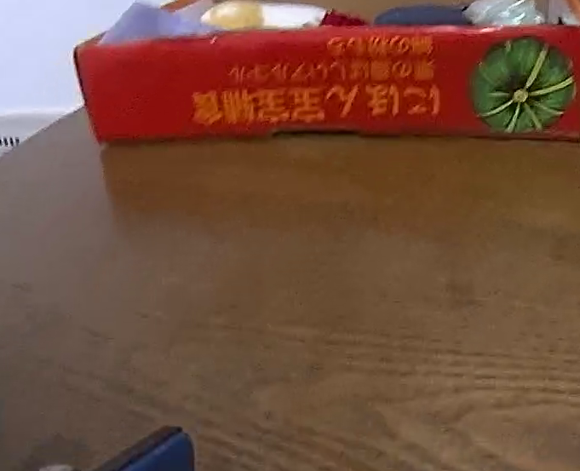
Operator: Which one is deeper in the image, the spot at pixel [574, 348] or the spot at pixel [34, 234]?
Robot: The spot at pixel [34, 234]
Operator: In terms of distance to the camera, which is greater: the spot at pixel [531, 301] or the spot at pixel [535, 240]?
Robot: The spot at pixel [535, 240]
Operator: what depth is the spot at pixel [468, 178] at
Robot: Approximately 31.0 centimetres
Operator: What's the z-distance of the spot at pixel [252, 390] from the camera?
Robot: Approximately 20.4 centimetres
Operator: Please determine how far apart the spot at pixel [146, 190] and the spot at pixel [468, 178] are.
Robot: Approximately 17.7 centimetres
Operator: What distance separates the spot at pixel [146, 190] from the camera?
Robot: Approximately 35.4 centimetres
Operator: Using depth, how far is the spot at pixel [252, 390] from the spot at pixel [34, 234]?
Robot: Approximately 18.8 centimetres
